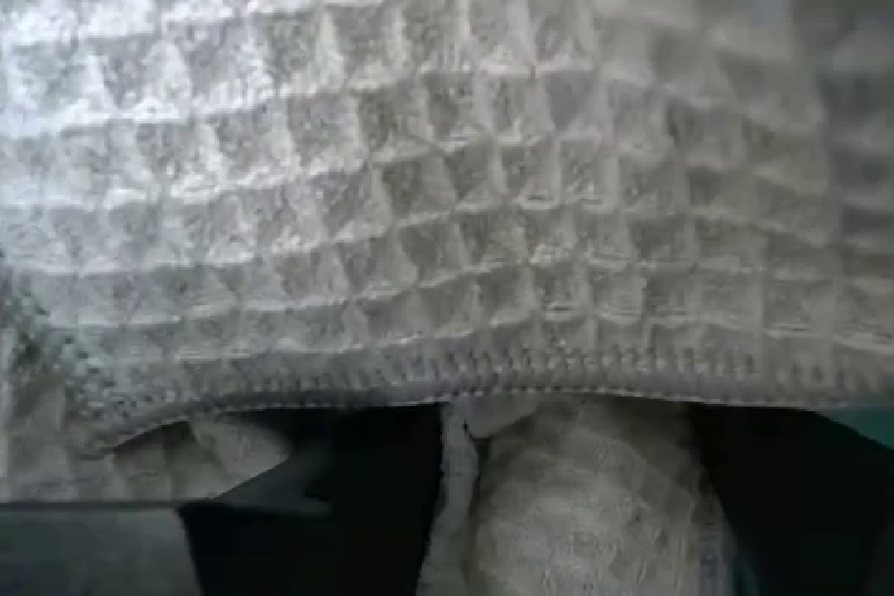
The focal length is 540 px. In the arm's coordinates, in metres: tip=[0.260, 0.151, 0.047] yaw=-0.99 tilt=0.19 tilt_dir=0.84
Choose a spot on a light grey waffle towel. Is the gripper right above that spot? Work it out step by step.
Light grey waffle towel: at (358, 201)
Spot straight below the gripper: (569, 396)
Error right in the picture ~ -0.027 m
Error up in the picture ~ 0.038 m
Picture right, in the arm's axes = (cos(yaw), sin(yaw)) = (cos(-0.99), sin(-0.99)) = (0.549, -0.836)
Picture up, in the arm's axes = (-sin(yaw), cos(yaw)) = (0.836, 0.549)
Move = error right * picture right + error up * picture up = -0.027 * (0.549, -0.836) + 0.038 * (0.836, 0.549) = (0.017, 0.043) m
Goal = tip + move = (0.260, 0.151) + (0.017, 0.043) = (0.277, 0.194) m
Distance to move = sqrt(0.017**2 + 0.043**2) = 0.046 m
Lined up (within 0.02 m)? 0.046 >= 0.02, so no
